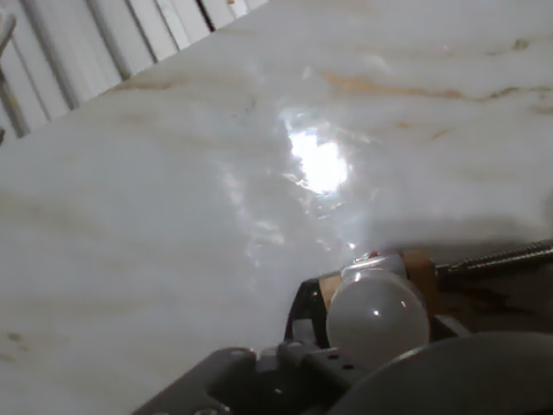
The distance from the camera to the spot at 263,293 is 36.3 centimetres.
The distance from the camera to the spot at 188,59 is 37.2 centimetres.
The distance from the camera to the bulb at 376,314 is 23.2 centimetres.
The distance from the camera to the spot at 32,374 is 38.7 centimetres.
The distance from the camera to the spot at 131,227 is 37.6 centimetres.
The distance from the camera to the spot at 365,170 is 35.4 centimetres.
